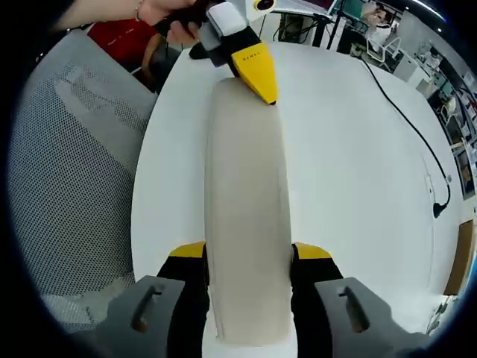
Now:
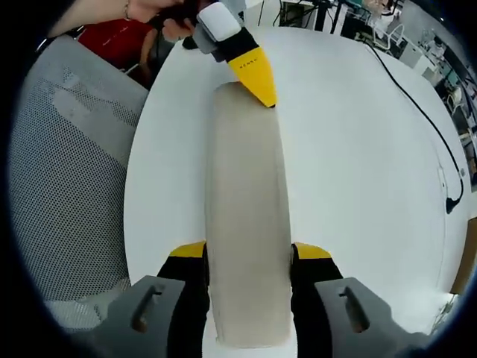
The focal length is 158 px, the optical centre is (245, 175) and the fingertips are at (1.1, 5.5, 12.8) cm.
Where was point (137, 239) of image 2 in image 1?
[143, 238]
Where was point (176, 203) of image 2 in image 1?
[181, 206]
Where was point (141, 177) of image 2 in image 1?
[147, 182]
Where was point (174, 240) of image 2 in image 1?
[175, 240]
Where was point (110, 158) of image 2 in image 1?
[115, 161]
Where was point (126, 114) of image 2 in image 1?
[134, 120]
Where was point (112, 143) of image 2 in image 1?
[120, 147]
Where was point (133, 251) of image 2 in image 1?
[138, 248]
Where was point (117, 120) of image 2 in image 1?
[125, 124]
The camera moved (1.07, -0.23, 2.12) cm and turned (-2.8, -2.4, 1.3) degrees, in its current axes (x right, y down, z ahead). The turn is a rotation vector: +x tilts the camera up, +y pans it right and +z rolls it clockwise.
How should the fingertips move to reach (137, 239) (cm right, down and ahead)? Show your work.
Same point in image 1: (143, 238)
Lens distortion: too large to triangulate
Estimated depth ~ 14.8 cm
Right of the camera ~ -13.2 cm
Down from the camera ~ 7.8 cm
From the fingertips = (right, down, depth) - fingertips = (-13.2, 7.8, 14.8) - (1.1, 5.5, 12.8) = (-14.3, 2.3, 2.0) cm
Would the fingertips close on that exact spot? no
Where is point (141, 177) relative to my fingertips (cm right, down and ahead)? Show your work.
Same point in image 1: (147, 182)
Lens distortion: too large to triangulate
Estimated depth ~ 17.2 cm
Right of the camera ~ -13.5 cm
Down from the camera ~ 0.3 cm
From the fingertips = (right, down, depth) - fingertips = (-13.5, 0.3, 17.2) - (1.1, 5.5, 12.8) = (-14.6, -5.2, 4.4) cm
Would the fingertips close on that exact spot? no
